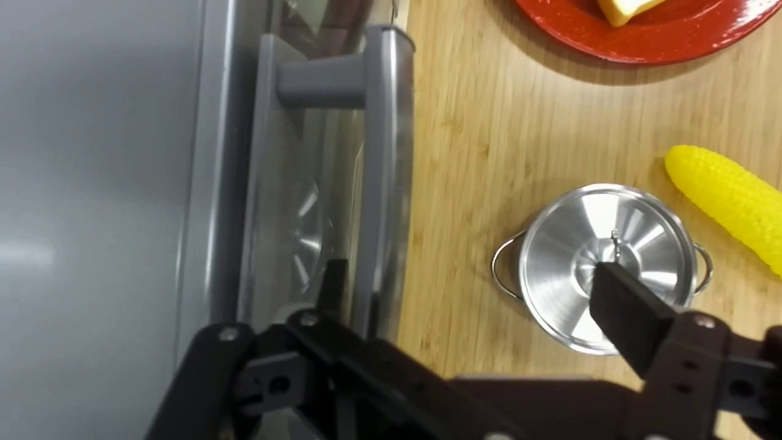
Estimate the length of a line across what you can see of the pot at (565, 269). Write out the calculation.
True size ≈ 12.2 cm
Opposite edges: (532, 315), (676, 215)
Size in the image = √((676 − 532)² + (315 − 215)²) = 175 px
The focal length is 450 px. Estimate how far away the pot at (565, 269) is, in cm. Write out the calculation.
Distance from the camera = focal length × true size / size in the image = 450 × 12.2 / 175 = 31.4 cm
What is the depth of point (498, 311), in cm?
38.5
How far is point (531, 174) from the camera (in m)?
0.383
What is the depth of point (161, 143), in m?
0.150
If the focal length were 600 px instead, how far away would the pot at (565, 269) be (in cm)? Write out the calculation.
Distance from the camera = focal length × true size / size in the image = 600 × 12.2 / 175 = 41.8 cm
